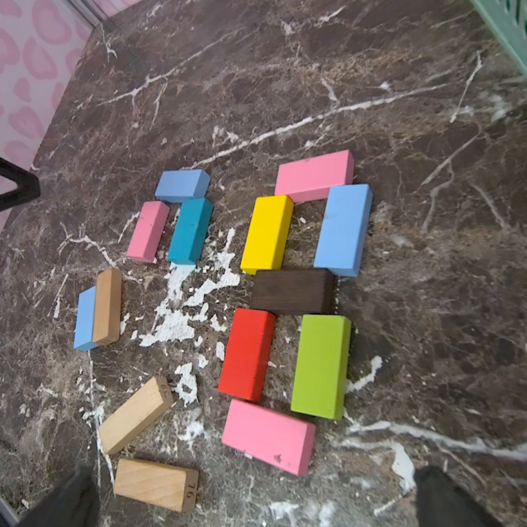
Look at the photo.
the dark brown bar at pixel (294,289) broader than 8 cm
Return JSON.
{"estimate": false}

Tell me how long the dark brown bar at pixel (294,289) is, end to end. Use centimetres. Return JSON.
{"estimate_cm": 6.3}

